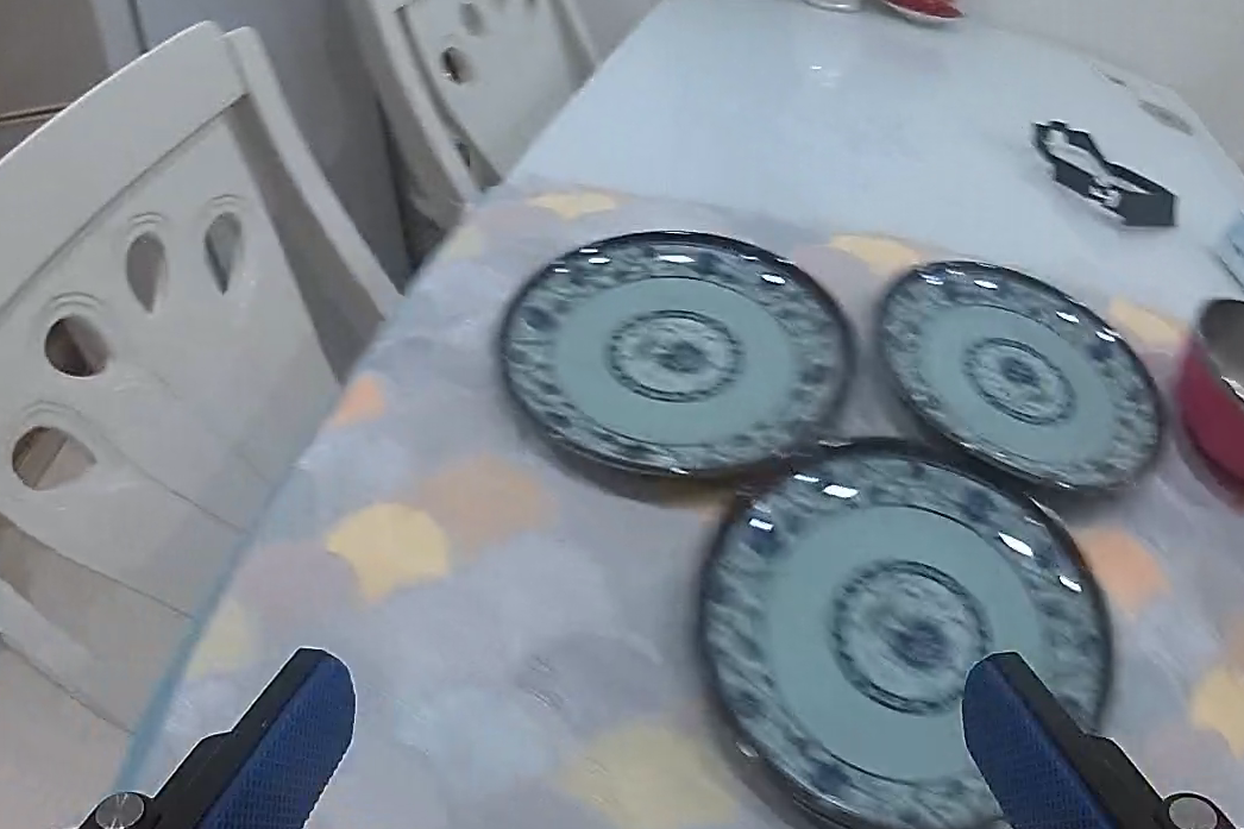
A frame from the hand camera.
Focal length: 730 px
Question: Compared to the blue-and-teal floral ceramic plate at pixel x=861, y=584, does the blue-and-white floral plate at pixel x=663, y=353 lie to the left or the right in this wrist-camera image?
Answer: left

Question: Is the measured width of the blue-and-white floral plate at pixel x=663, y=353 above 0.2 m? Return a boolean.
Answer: false

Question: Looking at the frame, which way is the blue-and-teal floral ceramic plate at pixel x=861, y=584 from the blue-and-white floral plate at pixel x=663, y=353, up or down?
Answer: down

